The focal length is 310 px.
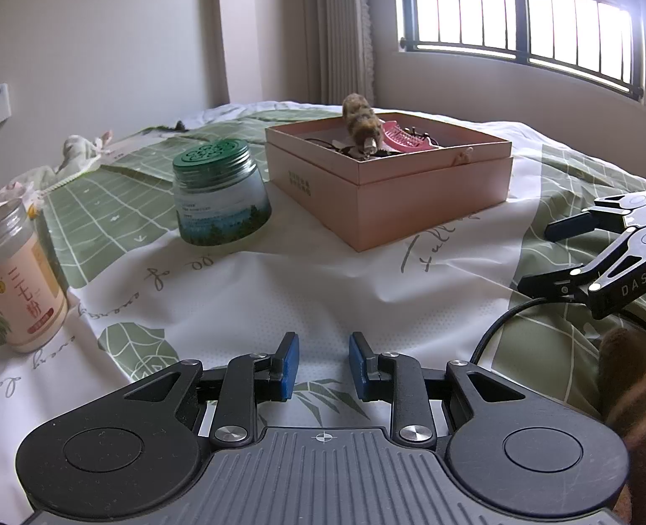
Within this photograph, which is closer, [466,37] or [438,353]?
[438,353]

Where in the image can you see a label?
(16,279)

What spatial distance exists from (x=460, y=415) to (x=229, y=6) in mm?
1826

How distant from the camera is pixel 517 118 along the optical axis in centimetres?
125.4

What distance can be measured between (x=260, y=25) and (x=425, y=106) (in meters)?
1.080

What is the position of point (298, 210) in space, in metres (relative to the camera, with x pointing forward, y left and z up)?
(0.300, 0.024, 0.050)

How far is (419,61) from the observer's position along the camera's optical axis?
1435mm

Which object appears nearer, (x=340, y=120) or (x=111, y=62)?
(x=340, y=120)

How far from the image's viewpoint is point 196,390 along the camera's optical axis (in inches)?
3.18

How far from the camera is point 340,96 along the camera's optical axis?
175.8 centimetres

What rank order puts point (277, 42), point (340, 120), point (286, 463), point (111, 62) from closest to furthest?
point (286, 463) → point (340, 120) → point (111, 62) → point (277, 42)

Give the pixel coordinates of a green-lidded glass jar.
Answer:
[219, 196]

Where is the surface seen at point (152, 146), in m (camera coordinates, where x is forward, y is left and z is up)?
(0.666, 0.426, 0.290)

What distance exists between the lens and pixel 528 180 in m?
0.341

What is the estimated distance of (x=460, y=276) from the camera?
0.194 m

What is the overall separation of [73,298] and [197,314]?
5.13 inches

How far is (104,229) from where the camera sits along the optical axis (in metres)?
0.309

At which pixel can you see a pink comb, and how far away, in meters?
(405, 136), 0.317 meters

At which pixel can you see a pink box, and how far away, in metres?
[388,186], 0.216 metres

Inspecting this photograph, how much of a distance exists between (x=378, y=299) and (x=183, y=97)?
1.596 m

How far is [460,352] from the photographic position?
0.492 ft
